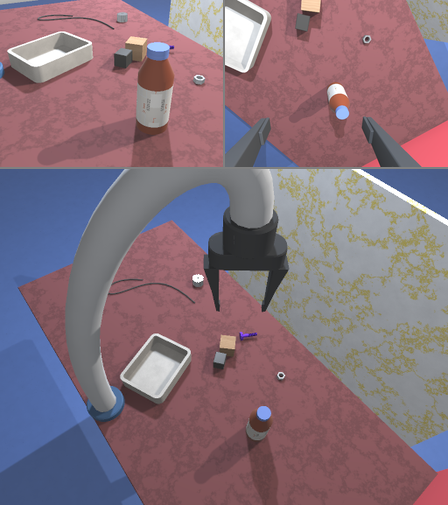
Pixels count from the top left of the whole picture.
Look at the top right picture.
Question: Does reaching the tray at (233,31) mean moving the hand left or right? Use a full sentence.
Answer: The side of the gripper that the tray at (233,31) is on is the left.

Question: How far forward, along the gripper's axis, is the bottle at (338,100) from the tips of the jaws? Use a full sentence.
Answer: The gripper's remaining advance to be level with the bottle at (338,100) is 23.4 centimeters.

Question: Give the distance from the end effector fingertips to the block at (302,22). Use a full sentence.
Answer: Right now, the block at (302,22) is 31.5 centimeters from the gripper tips.

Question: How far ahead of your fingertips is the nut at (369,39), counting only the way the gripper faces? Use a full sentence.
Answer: The along-axis distance from the fingertips to the nut at (369,39) works out to 33.2 centimeters.

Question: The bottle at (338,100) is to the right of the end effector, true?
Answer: Yes

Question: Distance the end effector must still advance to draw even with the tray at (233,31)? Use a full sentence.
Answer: The remaining forward travel before the fingers are even with the tray at (233,31) is 33.0 centimeters.

